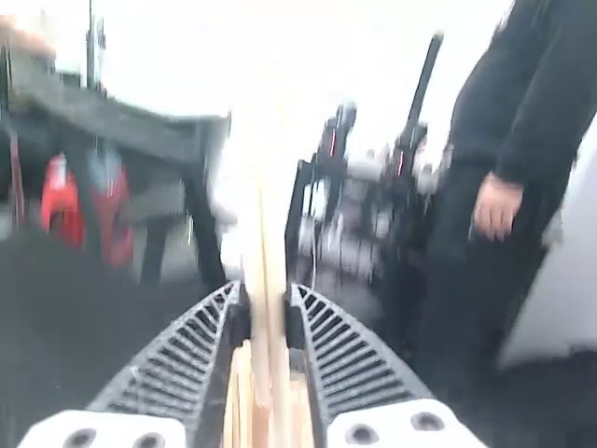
proximity winner the spot at (87, 258) vs the spot at (123, 405) = the spot at (123, 405)
proximity winner the spot at (96, 314) vs the spot at (44, 359) = the spot at (44, 359)
proximity winner the spot at (45, 245) vs the spot at (97, 339) = the spot at (97, 339)
true distance the spot at (45, 245) to the spot at (87, 258) = 0.068 metres
the spot at (42, 300) distance from lens = 0.514 metres
